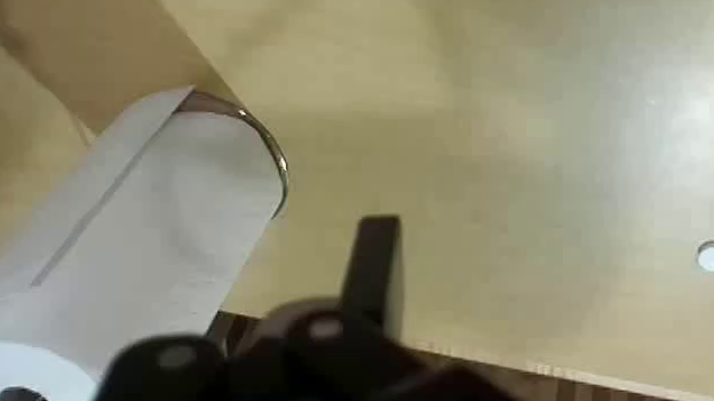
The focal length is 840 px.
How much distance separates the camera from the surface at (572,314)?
0.78 meters

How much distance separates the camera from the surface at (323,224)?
0.80 meters

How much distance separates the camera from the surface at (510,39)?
0.63 meters

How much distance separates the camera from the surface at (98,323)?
0.55 meters

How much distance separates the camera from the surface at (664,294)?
0.74 meters

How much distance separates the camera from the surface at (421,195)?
0.75 meters

